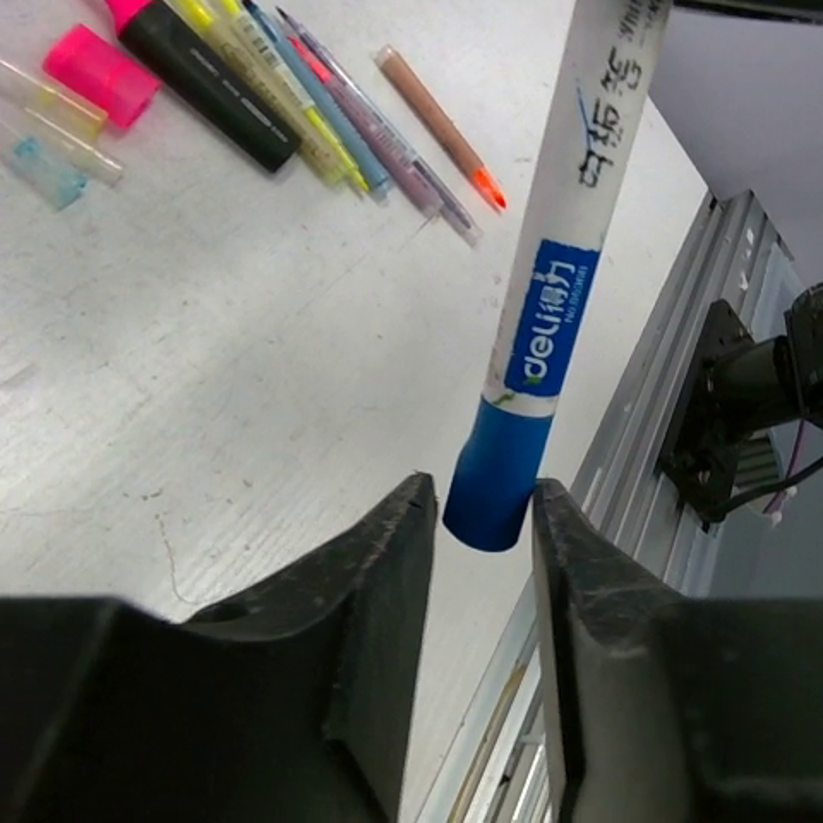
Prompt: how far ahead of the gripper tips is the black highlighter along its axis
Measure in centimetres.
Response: around 20 cm

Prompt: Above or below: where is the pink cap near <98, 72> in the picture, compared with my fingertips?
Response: above

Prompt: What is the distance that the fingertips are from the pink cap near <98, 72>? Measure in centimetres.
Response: around 22 cm

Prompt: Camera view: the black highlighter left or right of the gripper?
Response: left

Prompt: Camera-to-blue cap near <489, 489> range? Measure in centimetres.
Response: around 14 cm

